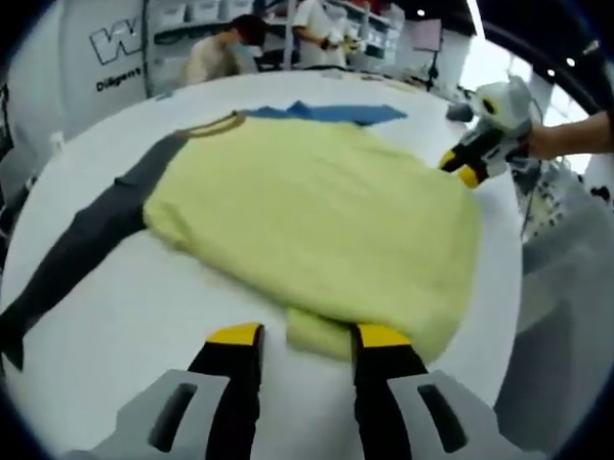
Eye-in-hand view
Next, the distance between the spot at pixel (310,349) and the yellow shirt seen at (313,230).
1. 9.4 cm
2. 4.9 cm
1.
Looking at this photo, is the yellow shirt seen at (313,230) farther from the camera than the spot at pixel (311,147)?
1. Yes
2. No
2.
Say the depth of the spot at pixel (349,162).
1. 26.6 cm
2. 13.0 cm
1.
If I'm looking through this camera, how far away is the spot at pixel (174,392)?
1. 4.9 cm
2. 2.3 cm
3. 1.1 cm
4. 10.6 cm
1.
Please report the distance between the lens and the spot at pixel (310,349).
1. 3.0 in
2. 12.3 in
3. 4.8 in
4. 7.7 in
3.
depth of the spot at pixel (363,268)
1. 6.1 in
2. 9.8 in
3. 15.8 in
1.
